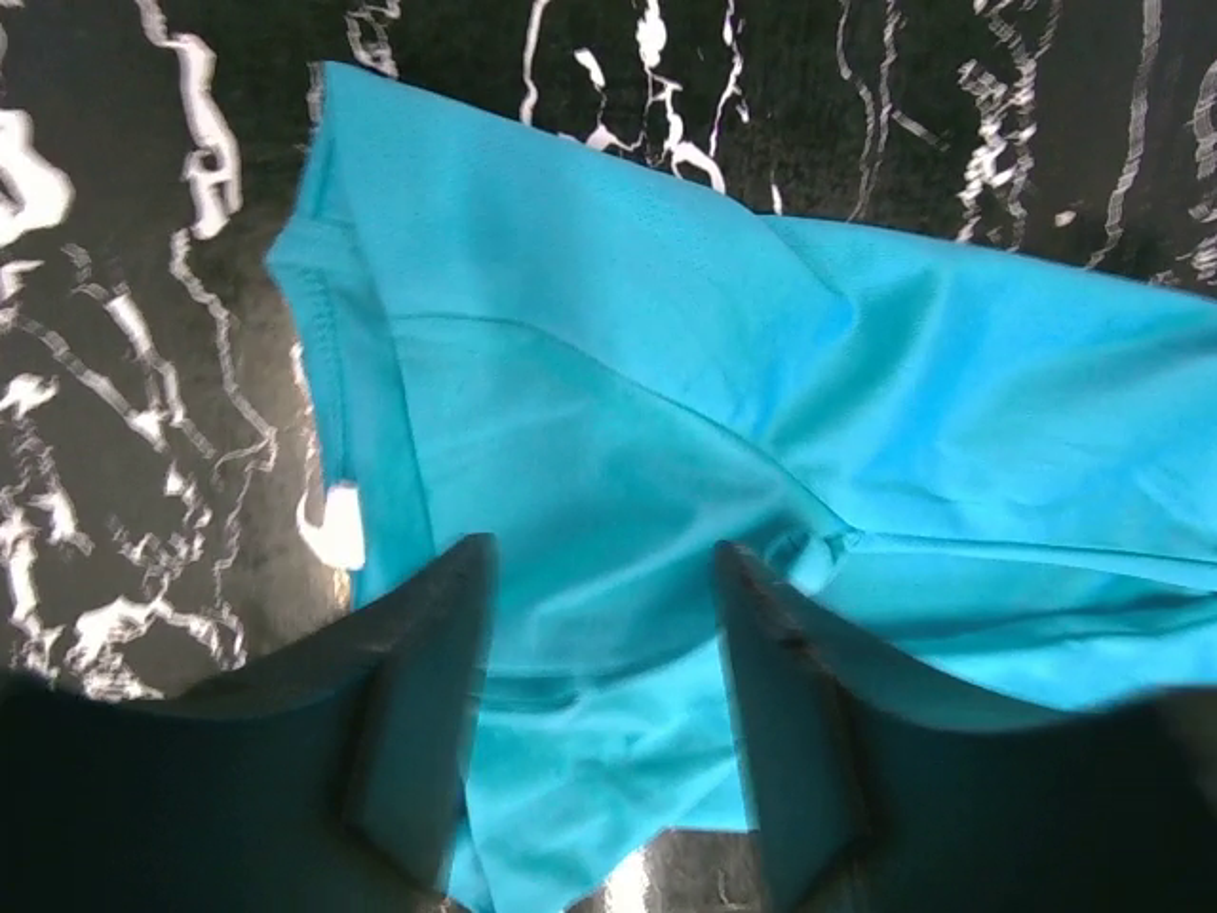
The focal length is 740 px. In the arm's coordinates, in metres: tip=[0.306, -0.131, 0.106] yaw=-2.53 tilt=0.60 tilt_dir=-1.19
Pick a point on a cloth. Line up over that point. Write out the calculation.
Cloth: pixel (590, 362)
Where the gripper would land: (558, 436)
Gap right in the picture ≈ 0.009 m
Gap up in the picture ≈ 0.027 m
Picture right, in the arm's axes = (cos(yaw), sin(yaw)) = (cos(-2.53), sin(-2.53)) = (-0.819, -0.574)
Picture up, in the arm's axes = (-sin(yaw), cos(yaw)) = (0.574, -0.819)
Move = gap right · picture right + gap up · picture up = 0.009 · (-0.819, -0.574) + 0.027 · (0.574, -0.819) = (0.008, -0.027) m
New position = tip + move = (0.306, -0.131) + (0.008, -0.027) = (0.314, -0.158) m
Distance to move = √(0.008² + (-0.027)²) = 0.028 m
Already lined up (within 0.02 m)? 0.028 ≥ 0.02, so no
